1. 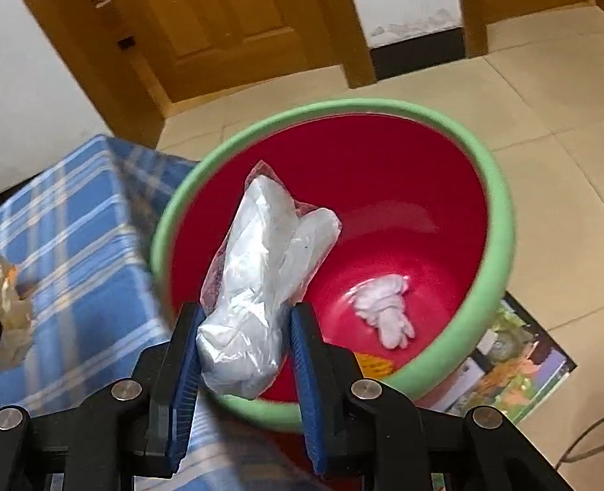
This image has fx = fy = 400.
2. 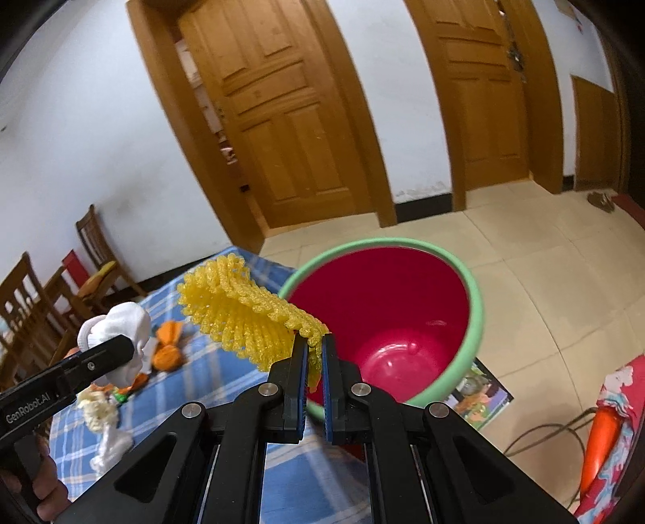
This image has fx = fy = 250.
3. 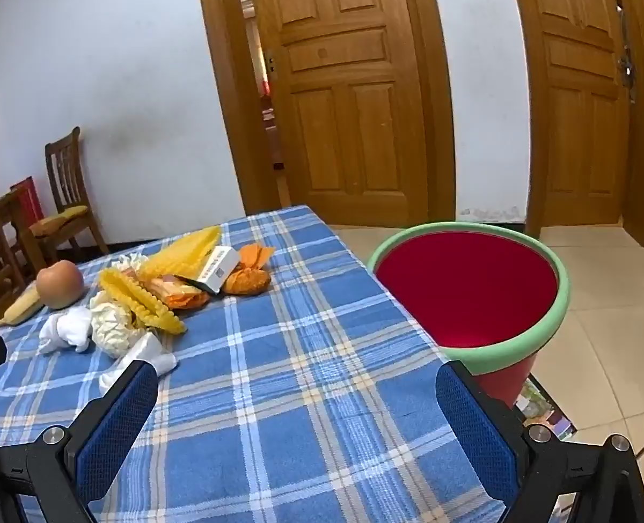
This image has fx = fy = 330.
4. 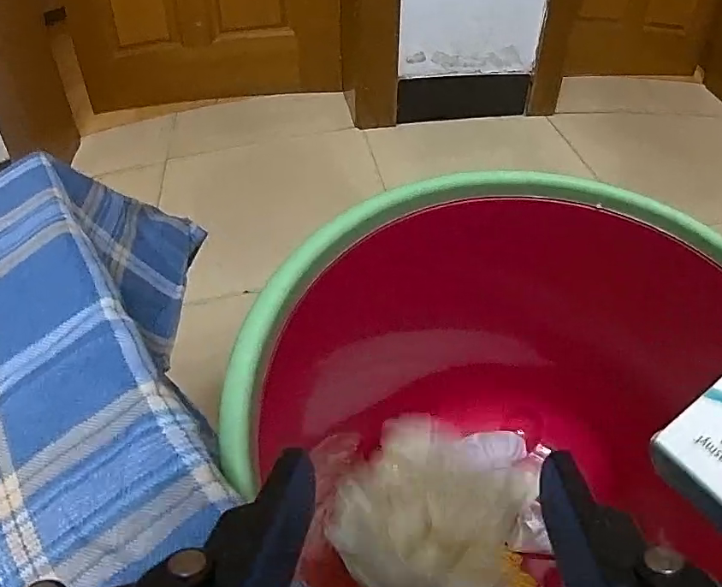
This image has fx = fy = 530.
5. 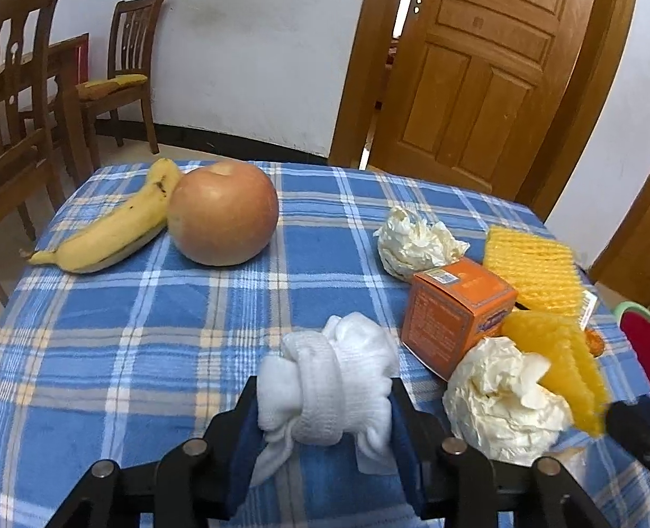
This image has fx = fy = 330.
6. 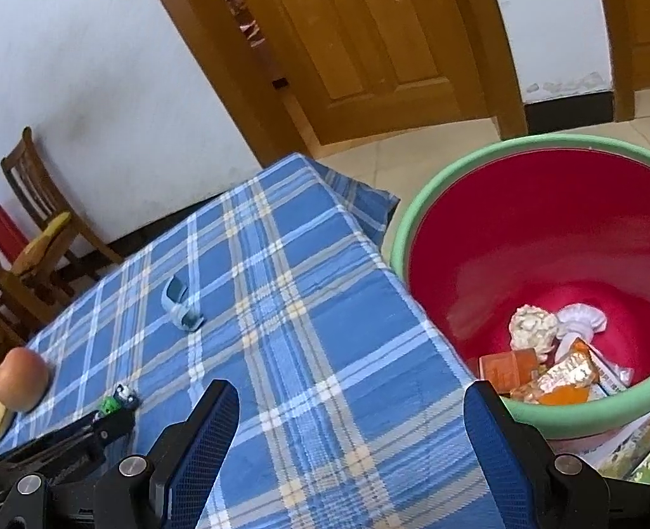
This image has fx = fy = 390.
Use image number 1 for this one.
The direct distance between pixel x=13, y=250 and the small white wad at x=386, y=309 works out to 15.6 in.
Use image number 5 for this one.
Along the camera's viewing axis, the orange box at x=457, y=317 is 5.8 in out.
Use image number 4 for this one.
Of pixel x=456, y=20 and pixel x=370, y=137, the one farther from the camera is pixel x=370, y=137.
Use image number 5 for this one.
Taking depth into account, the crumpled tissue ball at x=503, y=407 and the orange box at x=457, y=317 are 1.9 in apart.
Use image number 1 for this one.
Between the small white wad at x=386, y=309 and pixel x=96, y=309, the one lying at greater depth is the small white wad at x=386, y=309.
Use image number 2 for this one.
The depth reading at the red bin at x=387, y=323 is 17.2 in.
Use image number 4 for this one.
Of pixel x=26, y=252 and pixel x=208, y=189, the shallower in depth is pixel x=26, y=252.
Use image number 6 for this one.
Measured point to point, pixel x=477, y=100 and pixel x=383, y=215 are 43.3 in apart.
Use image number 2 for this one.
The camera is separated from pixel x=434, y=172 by 45.0 in.
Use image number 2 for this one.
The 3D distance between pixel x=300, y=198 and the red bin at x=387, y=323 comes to 52.3 in.
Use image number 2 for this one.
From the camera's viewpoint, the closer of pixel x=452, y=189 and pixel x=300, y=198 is pixel x=452, y=189.
